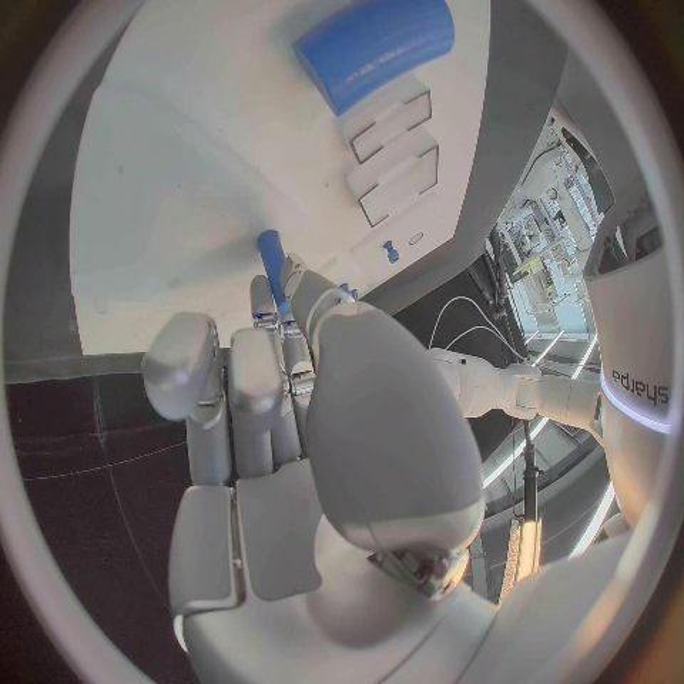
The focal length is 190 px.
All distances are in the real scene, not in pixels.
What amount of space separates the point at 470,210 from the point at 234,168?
12.62 inches

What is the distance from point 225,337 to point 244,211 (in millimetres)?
162

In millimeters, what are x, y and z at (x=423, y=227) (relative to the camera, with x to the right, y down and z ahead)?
(119, -123, 225)

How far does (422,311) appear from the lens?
0.72 m

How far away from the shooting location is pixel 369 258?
0.24m

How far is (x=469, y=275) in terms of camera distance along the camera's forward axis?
0.65 metres

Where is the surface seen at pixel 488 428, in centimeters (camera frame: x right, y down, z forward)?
(84.8, 38.8, 82.6)

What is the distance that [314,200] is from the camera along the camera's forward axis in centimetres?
12.9

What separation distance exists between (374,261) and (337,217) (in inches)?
4.30

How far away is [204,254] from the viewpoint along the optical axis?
118 mm

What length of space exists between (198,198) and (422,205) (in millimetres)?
208

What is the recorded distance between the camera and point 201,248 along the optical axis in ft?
0.37

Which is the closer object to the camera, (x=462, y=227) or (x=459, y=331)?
(x=462, y=227)

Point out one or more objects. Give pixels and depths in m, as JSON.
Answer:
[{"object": "board", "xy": [185, 187], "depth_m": 0.073}, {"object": "thin blue pin", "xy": [272, 262], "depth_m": 0.117}]

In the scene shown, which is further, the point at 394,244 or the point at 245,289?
the point at 394,244

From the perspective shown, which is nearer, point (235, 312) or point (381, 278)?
point (235, 312)

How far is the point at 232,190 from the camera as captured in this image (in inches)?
3.61

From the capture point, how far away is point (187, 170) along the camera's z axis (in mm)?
66
